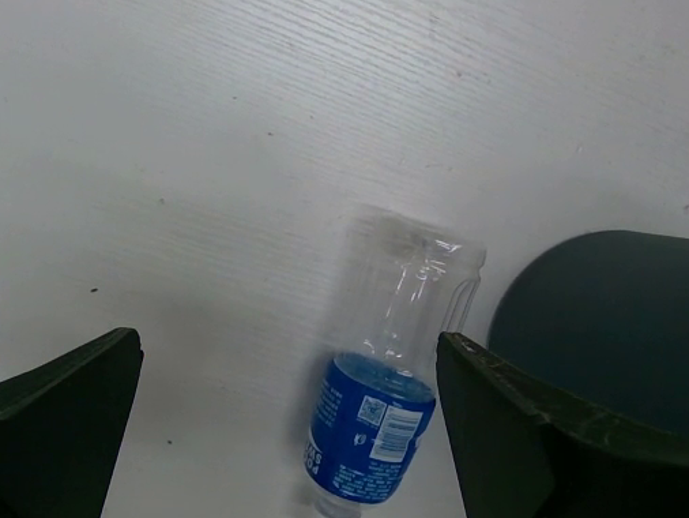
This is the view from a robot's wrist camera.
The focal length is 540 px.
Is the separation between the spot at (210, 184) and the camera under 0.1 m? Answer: nope
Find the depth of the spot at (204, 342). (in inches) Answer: 13 in
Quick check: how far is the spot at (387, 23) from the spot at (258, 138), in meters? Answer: 0.10 m
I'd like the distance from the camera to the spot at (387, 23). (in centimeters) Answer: 31 cm
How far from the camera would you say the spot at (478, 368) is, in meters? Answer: 0.11 m
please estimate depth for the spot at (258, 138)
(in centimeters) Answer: 31 cm
